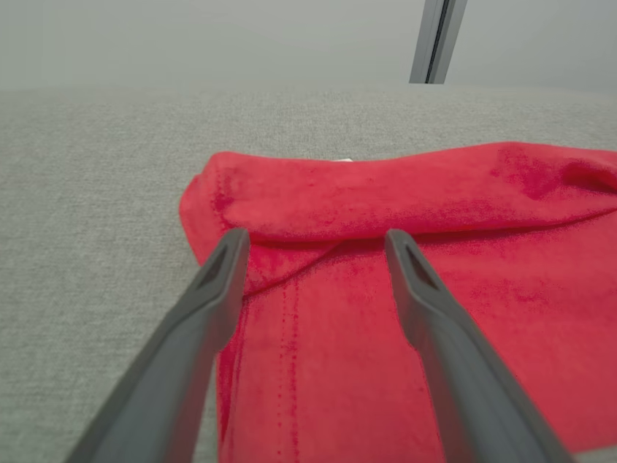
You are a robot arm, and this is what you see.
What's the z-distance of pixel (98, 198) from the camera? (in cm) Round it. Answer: About 18 cm
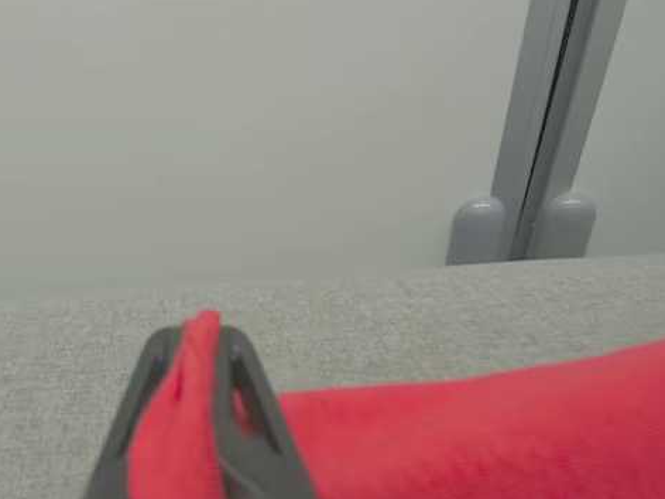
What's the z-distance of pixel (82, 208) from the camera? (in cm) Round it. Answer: About 52 cm
